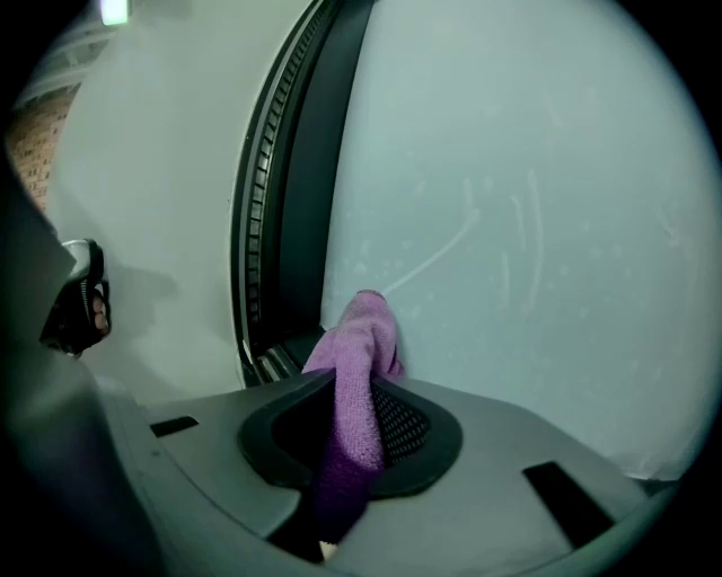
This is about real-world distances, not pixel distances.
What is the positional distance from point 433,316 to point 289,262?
140 millimetres

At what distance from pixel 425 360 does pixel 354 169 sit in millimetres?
187

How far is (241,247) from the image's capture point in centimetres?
12.9

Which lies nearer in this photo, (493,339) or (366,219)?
(493,339)

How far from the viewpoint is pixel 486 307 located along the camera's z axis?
0.297ft

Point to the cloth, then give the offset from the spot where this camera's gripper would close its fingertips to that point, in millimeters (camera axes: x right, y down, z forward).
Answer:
(360, 339), offset (6, -19, 0)

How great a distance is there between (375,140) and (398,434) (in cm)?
22.2

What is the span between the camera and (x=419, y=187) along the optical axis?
4.40 inches

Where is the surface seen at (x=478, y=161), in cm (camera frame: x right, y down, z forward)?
(7.5, -8.0, 8.1)

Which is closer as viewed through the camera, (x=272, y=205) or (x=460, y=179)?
(x=460, y=179)

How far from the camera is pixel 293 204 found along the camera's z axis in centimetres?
15.0

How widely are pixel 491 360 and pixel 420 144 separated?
162 mm

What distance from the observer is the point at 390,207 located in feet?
0.428

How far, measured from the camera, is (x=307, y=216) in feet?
0.541

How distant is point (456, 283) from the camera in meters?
0.102

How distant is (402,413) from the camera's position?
0.222 feet

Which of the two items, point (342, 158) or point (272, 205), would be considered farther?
point (342, 158)

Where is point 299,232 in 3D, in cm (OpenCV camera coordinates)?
(-6.3, -5.5, 16.3)
